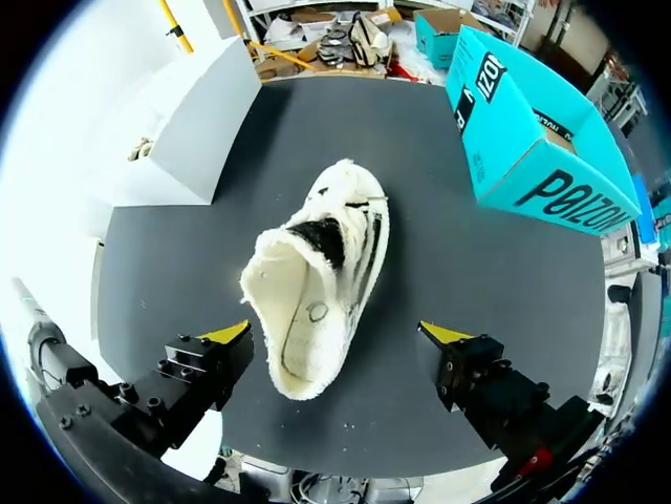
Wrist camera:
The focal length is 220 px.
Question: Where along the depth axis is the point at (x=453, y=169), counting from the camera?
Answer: 0.276 m.

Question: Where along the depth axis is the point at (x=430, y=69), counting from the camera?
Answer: 0.997 m.

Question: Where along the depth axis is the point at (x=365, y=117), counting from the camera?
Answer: 0.311 m.

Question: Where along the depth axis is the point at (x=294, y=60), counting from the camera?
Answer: 1.310 m.

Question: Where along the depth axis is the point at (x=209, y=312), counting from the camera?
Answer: 0.261 m.

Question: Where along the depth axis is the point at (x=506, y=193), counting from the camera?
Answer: 0.210 m.

